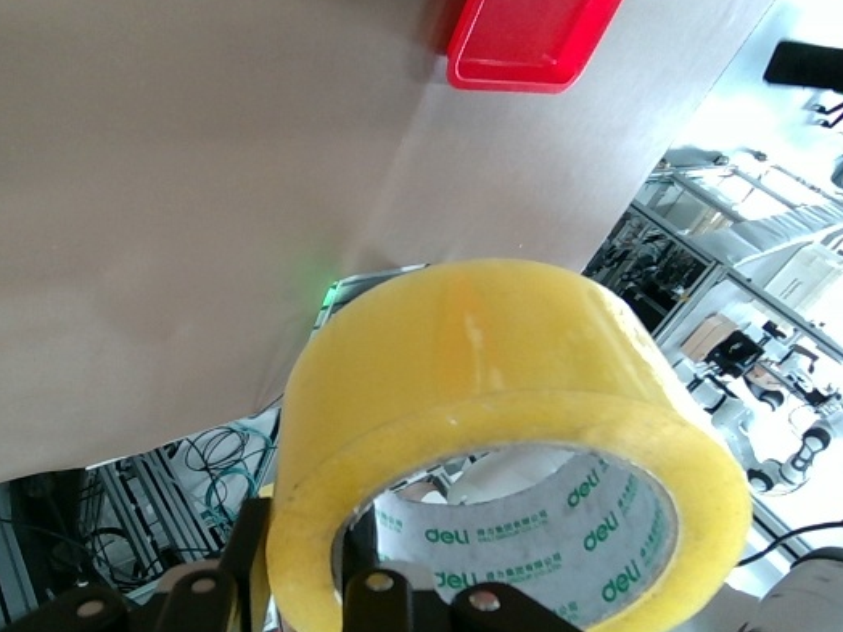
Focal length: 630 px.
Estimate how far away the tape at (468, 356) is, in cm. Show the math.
Physical span ≈ 9.2 cm
Opposite edges: (279, 455), (731, 457)
Span in pixels = √((731 − 279)² + (457 − 455)²) = 452 px
Depth = focal length × physical span / span in pixels = 630 × 9.2 / 452 = 12.8 cm
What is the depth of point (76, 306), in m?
0.638
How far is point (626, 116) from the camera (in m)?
1.083
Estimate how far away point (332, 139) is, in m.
0.693
